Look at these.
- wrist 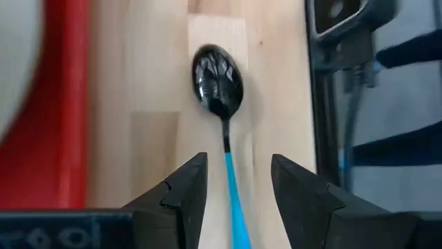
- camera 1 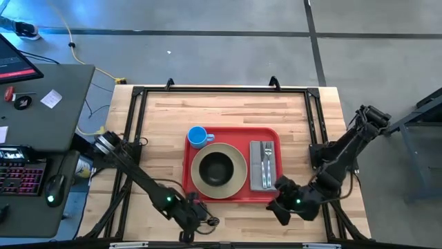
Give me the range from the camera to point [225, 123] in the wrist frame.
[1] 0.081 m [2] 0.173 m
2
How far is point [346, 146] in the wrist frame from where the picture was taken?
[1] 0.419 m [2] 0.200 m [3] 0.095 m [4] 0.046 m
2
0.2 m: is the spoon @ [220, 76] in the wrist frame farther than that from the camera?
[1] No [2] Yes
1
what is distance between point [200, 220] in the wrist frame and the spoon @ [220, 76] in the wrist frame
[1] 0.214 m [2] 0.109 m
2
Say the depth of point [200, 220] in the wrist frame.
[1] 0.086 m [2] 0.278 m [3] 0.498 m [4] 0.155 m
1
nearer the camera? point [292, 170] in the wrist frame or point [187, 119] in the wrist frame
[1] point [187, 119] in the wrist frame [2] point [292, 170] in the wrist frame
2
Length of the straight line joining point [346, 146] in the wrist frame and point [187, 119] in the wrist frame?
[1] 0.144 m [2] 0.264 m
1
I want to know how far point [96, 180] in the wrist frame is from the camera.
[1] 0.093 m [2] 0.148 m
2
